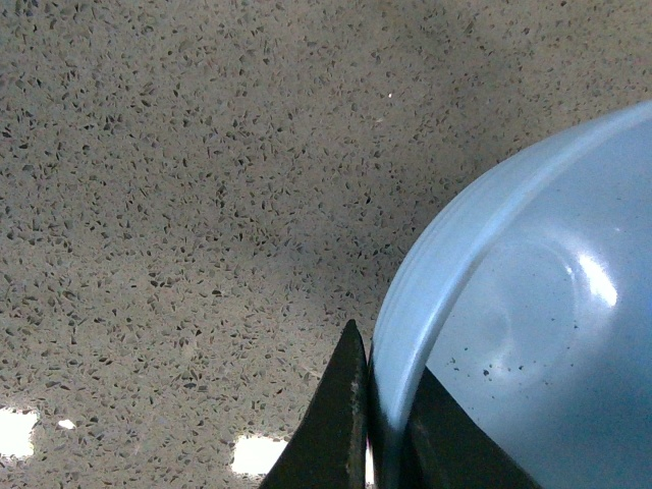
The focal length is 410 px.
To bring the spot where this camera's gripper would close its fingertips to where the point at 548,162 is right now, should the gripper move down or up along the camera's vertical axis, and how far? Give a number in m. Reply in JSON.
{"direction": "up", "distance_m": 0.035}

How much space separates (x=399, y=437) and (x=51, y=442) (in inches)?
5.48

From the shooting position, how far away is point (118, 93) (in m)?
0.15

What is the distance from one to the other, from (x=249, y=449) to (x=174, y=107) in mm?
138

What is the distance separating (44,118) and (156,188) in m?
0.04

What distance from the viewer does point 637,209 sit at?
0.399 ft

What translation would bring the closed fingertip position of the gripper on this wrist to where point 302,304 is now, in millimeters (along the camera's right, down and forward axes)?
(-19, 1, 67)

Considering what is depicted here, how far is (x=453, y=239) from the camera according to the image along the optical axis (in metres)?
0.07

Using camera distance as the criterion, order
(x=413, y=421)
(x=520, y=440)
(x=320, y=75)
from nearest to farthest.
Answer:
(x=413, y=421) < (x=520, y=440) < (x=320, y=75)

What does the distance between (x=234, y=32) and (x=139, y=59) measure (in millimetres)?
37

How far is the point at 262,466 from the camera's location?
0.17 meters

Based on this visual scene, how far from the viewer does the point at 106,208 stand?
146mm

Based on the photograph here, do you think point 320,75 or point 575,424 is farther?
point 320,75

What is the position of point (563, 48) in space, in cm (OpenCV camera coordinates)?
(11.9, -10.1, 20.1)

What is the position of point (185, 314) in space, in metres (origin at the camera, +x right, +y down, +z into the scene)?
(-0.054, 0.025, 0.156)

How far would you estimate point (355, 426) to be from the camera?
66mm

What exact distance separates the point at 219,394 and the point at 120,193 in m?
0.09

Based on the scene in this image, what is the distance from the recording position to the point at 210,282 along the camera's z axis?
0.16 m

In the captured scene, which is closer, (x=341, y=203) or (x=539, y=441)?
(x=539, y=441)

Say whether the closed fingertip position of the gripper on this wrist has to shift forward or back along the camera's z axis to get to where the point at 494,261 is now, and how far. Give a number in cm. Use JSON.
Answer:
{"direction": "forward", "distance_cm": 3.5}

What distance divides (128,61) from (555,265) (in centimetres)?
16.9

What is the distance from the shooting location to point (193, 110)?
153mm

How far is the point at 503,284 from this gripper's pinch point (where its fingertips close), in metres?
0.07

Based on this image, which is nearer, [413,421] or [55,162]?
[413,421]

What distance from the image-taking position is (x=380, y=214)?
17.7cm

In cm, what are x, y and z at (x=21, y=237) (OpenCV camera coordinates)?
(-10.5, -0.4, 13.9)

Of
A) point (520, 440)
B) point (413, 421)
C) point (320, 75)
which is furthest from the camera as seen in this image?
point (320, 75)
